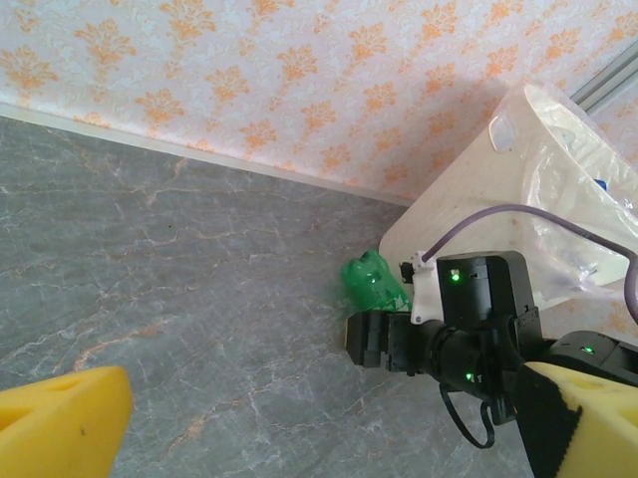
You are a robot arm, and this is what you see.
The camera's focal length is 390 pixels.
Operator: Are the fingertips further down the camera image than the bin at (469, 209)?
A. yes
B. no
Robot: A. yes
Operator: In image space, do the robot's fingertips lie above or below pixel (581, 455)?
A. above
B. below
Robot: A. above
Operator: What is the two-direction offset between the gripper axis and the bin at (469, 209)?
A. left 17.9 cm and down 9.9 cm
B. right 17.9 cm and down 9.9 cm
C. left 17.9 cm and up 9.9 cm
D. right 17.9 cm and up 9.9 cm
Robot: B. right 17.9 cm and down 9.9 cm
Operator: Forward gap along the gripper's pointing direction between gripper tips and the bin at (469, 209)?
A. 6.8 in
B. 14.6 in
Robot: B. 14.6 in
